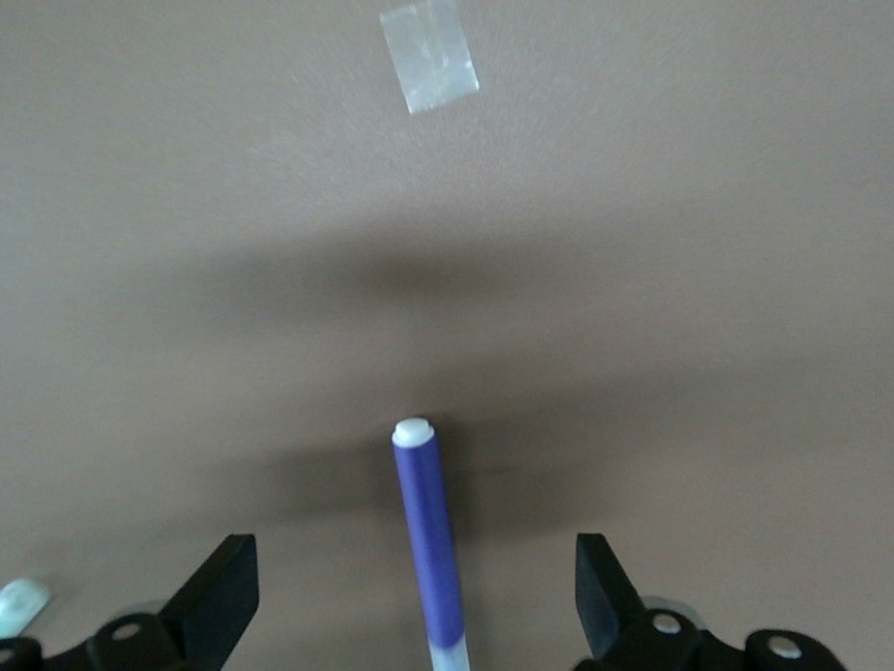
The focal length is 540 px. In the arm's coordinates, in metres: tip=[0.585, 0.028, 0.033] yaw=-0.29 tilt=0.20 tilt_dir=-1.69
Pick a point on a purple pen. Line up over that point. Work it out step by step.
Purple pen: at (429, 538)
Where the gripper would land: (419, 488)
Offset right in the image ≈ 0.003 m
Offset up in the image ≈ -0.021 m
Image right, in the arm's axes = (cos(yaw), sin(yaw)) = (cos(-0.29), sin(-0.29)) = (0.958, -0.286)
Image up, in the arm's axes = (-sin(yaw), cos(yaw)) = (0.286, 0.958)
Move = offset right × image right + offset up × image up = 0.003 × (0.958, -0.286) + (-0.021) × (0.286, 0.958) = (-0.003, -0.021) m
Goal = tip + move = (0.585, 0.028) + (-0.003, -0.021) = (0.582, 0.007) m
Distance to move = √((-0.003)² + (-0.021)²) = 0.021 m
Lined up before moving (within 0.02 m)? 0.021 ≥ 0.02, so no
